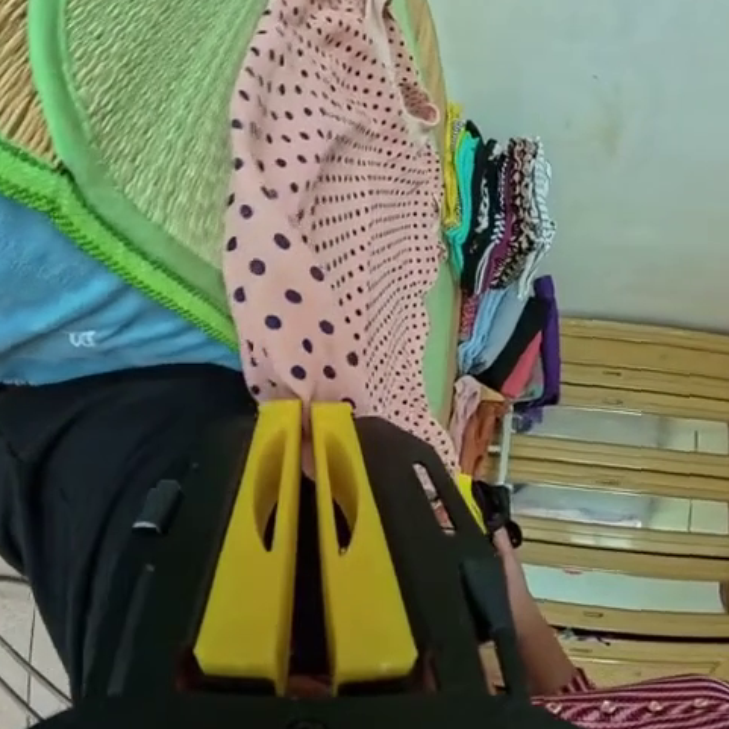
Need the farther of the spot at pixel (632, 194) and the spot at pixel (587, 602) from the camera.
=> The spot at pixel (587, 602)
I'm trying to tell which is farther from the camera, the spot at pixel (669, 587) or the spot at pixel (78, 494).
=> The spot at pixel (669, 587)
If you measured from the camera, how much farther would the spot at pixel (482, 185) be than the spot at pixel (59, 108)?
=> 1020 mm
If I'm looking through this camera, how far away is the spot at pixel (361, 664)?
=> 57 mm
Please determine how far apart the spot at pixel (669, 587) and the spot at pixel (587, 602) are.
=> 476 mm
